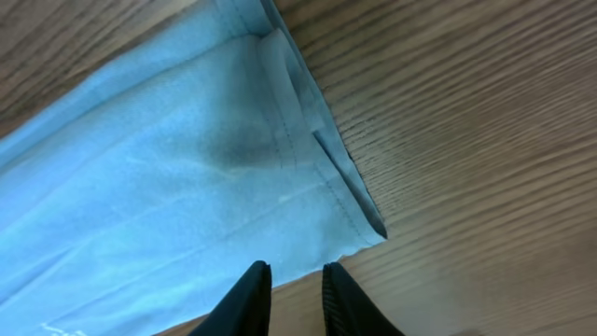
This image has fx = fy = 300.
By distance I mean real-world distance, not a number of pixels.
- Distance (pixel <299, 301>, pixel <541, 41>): 23 centimeters.
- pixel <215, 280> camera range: 22 centimeters.
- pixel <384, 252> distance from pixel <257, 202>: 10 centimeters.
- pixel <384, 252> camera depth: 21 centimeters.
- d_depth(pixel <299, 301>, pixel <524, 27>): 11 centimeters.
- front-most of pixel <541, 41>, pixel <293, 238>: Pixel <541, 41>.
